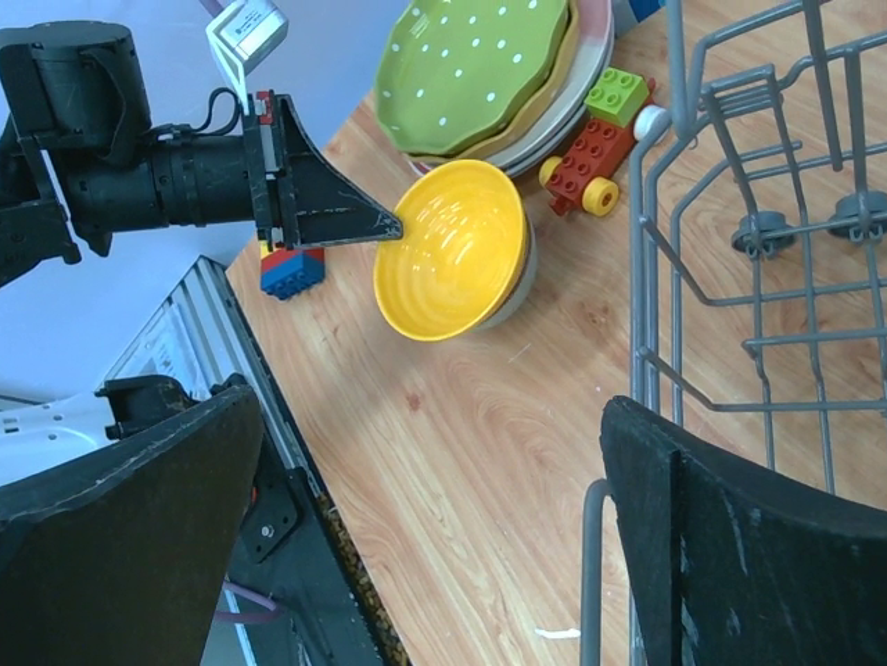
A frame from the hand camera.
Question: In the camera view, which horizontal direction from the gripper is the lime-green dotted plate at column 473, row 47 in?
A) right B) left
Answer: A

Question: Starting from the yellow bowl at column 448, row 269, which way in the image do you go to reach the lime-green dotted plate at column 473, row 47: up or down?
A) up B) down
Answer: A

